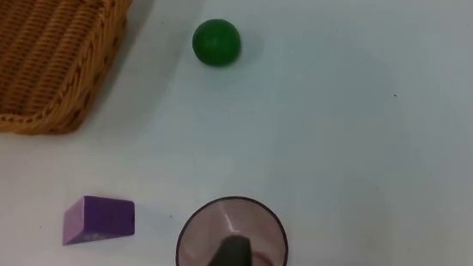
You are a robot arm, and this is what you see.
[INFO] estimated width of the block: 34 mm
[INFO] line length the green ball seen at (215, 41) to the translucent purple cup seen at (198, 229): 195 mm
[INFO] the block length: 57 mm
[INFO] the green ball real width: 44 mm
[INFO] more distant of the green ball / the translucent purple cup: the green ball
